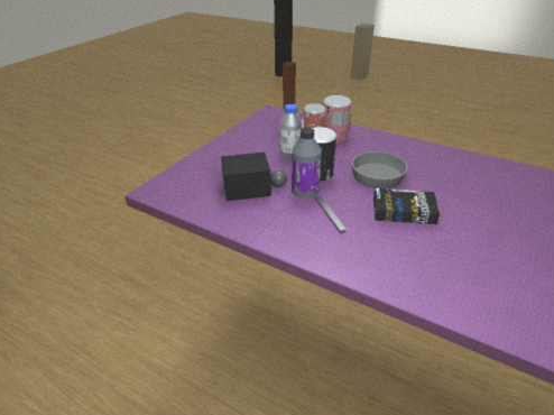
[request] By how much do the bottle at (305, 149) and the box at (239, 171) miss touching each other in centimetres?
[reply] 5
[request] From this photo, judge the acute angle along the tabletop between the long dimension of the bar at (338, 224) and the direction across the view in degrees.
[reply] 71
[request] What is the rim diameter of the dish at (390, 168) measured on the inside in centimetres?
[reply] 12
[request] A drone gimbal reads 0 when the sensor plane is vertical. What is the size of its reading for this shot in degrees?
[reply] 36
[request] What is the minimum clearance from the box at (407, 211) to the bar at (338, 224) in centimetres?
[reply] 8
